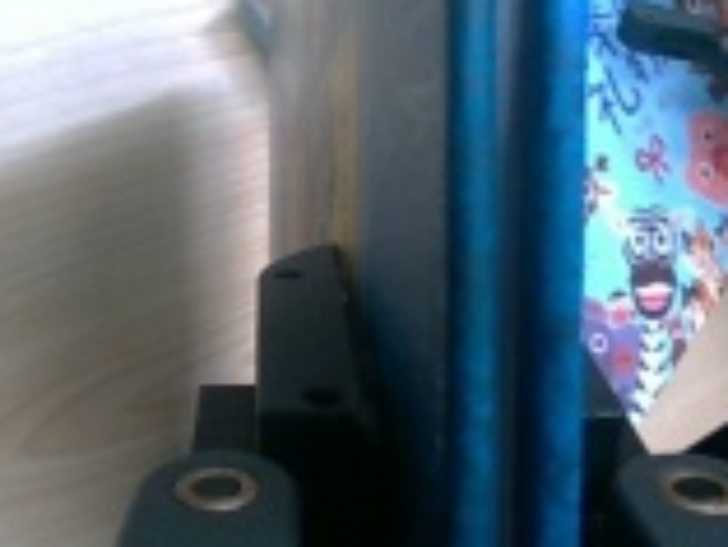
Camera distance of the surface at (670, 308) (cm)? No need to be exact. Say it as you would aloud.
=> Forty-nine centimetres.
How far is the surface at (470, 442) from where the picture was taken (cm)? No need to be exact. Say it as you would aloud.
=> Seven centimetres.
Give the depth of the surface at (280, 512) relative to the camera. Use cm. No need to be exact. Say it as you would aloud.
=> Seven centimetres.
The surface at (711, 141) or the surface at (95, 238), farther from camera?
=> The surface at (711, 141).
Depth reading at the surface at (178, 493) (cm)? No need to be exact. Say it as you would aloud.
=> Seven centimetres.
